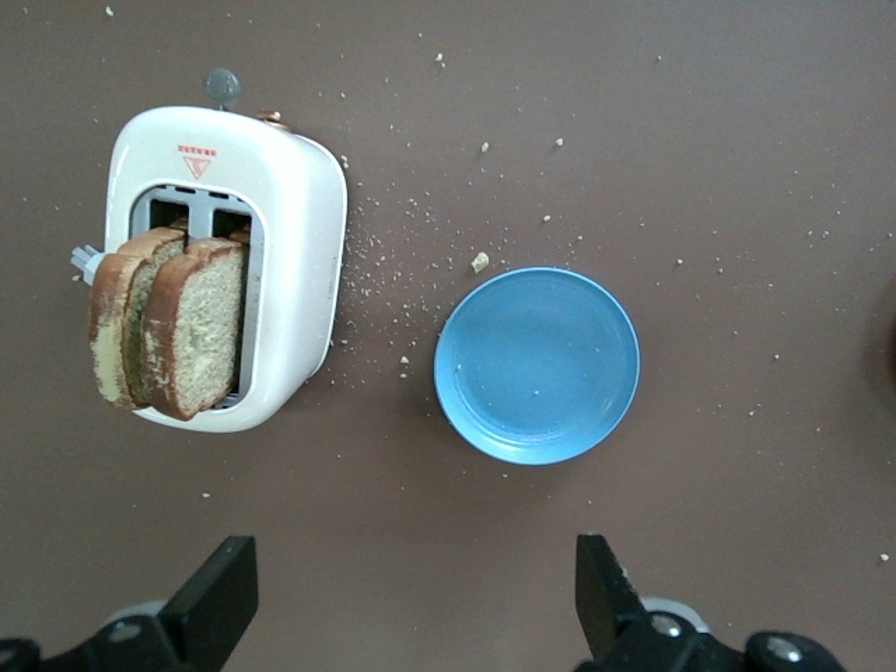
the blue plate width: 19.5 cm.
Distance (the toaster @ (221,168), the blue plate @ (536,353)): 32.3 cm.
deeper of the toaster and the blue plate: The blue plate.
